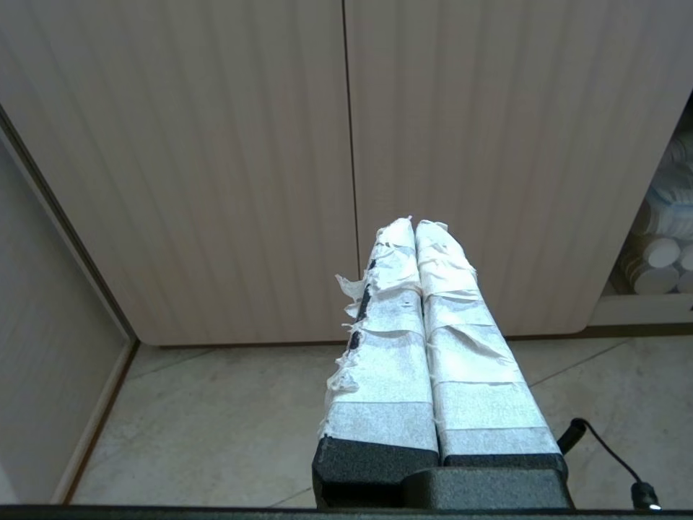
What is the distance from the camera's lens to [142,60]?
1.797 feet

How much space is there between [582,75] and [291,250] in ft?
1.524

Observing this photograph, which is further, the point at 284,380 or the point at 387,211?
the point at 284,380

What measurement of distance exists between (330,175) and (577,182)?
1.132ft

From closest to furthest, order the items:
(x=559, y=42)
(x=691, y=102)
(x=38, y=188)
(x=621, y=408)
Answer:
1. (x=559, y=42)
2. (x=38, y=188)
3. (x=621, y=408)
4. (x=691, y=102)

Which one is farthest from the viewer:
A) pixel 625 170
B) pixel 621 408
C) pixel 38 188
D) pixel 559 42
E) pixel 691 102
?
pixel 691 102

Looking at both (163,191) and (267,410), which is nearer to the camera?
(163,191)

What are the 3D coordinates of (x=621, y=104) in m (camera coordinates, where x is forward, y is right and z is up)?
(0.562, 0.341, 0.193)

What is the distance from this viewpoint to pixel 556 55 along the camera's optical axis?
1.727ft

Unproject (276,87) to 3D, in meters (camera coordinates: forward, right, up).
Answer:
(0.564, -0.083, 0.204)

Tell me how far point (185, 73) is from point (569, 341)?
0.818m

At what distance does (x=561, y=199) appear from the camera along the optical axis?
26.07 inches

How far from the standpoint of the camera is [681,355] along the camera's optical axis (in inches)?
34.10

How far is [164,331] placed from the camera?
88.7 centimetres

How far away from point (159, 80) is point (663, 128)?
62.9 cm

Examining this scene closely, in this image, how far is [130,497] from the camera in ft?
2.469

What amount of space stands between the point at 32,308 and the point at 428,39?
0.659m

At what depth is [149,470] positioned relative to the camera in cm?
78.5

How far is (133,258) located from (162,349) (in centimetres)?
27.4

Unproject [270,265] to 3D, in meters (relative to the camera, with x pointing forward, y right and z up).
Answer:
(0.766, -0.122, -0.009)

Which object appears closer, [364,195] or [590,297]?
[364,195]

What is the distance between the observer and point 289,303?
0.826 m

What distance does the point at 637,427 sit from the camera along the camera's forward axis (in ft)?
2.533
